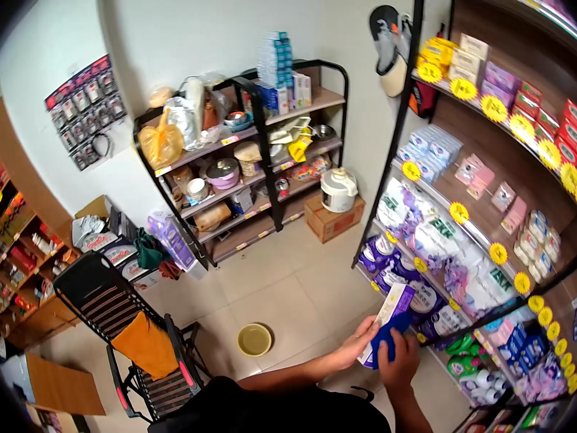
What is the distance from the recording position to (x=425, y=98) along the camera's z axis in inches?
32.09

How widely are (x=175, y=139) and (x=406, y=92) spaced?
1.076m

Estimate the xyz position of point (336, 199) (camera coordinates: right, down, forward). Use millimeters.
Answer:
(360, -131, 1633)

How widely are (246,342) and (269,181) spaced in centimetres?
118.7

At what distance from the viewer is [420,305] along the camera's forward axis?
1259 mm

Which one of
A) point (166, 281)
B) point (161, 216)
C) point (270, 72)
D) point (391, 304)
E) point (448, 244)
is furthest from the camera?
point (166, 281)

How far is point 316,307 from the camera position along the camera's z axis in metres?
1.657

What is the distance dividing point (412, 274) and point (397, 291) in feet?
3.521

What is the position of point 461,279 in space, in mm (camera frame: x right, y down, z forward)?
(841, 316, 802)

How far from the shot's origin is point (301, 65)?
1.437 meters

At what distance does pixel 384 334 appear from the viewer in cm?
38.7

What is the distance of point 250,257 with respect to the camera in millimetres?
1926

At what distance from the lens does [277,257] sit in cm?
189.6

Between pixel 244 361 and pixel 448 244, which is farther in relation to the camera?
pixel 244 361

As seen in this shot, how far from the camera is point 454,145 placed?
0.743 meters

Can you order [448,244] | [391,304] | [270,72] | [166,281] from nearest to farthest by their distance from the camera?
[391,304], [448,244], [270,72], [166,281]

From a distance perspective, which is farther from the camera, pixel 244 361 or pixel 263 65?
pixel 244 361

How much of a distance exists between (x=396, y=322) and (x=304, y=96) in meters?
1.284

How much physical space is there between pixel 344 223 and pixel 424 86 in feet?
4.198

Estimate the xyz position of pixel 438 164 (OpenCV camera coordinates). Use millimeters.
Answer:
(631, -219, 759)

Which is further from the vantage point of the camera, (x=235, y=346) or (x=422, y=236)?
(x=235, y=346)

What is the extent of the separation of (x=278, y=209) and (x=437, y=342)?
1.690 metres

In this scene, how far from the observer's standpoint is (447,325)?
1100mm
